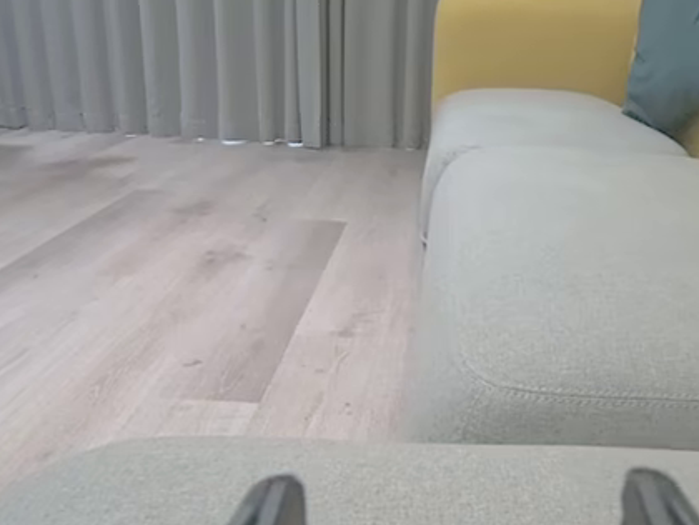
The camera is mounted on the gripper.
[request] Depth to the spot at <92, 439>, please. (in m) Round it.
[reply] The camera is 1.2 m from the spot at <92, 439>.
[request] Depth estimate for the spot at <501, 19>, please. (in m) Round it.
[reply] Looks like 2.8 m.
[request] Which lies at the greater depth: the spot at <335, 5> or the spot at <393, 325>?
[reply] It's the spot at <335, 5>.
[request] What's the range from the camera to the spot at <466, 45> (m)? Round it.
[reply] About 2.9 m from the camera.
[request] From where this photo was taken, how far away is the spot at <303, 270> (m)? Round it.
[reply] 2.0 m.
